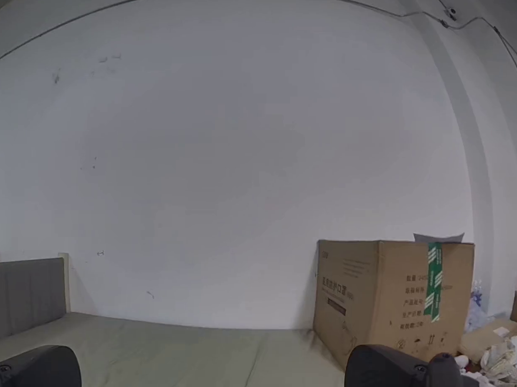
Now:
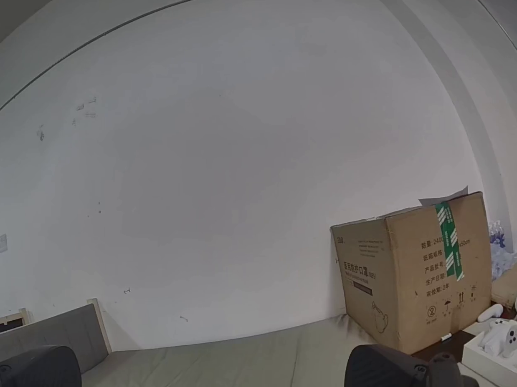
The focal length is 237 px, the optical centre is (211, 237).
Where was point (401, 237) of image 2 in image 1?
[389, 264]
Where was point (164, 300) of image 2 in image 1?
[135, 272]
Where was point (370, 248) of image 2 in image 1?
[354, 268]
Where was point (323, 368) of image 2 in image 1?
[281, 376]
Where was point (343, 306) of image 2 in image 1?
[311, 321]
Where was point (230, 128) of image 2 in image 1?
[245, 119]
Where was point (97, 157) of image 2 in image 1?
[105, 113]
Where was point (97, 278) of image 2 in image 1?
[73, 234]
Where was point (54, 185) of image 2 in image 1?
[55, 131]
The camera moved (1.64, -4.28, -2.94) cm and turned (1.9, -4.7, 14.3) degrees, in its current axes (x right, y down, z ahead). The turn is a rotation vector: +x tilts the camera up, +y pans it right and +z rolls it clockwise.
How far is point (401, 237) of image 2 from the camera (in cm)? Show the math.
Match in image 1: (389, 264)
Lens distortion: too large to triangulate
Estimated depth ~ 58.5 cm
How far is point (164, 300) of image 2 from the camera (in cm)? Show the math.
Match in image 1: (135, 272)
Lens distortion: small
With the camera's turn undone = (135, 272) rotated by (-1.9, 4.7, -14.3) degrees = (167, 294)
Disparity in y = 294 - 300 = -6 px, too small to triangulate
Estimated depth ~ 135.8 cm
